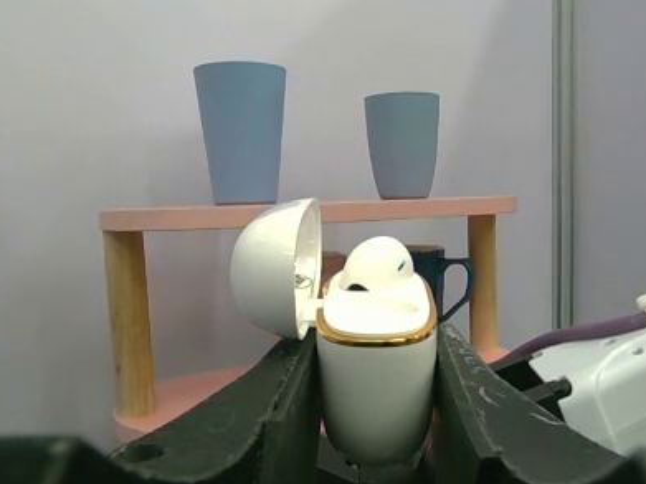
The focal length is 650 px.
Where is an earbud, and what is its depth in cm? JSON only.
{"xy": [377, 265], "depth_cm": 13.8}
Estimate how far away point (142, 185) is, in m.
0.691
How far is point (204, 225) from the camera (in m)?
0.462
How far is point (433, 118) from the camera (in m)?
0.659
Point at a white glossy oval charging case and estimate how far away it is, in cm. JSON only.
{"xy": [374, 316], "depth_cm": 11.9}
